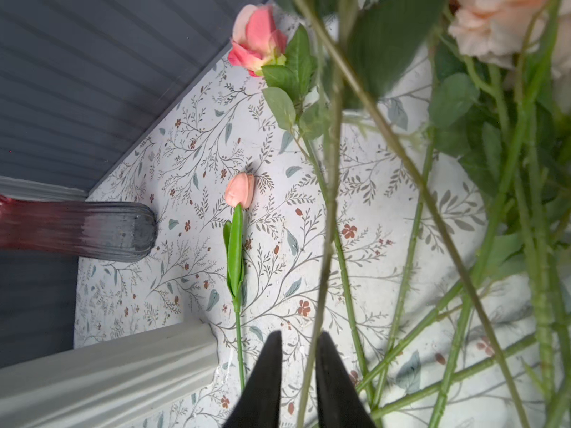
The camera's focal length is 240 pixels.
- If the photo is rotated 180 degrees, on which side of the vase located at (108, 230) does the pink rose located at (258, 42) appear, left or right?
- Left
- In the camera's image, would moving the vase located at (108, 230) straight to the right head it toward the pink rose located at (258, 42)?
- Yes
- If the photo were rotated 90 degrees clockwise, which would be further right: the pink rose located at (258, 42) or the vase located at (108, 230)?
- The pink rose
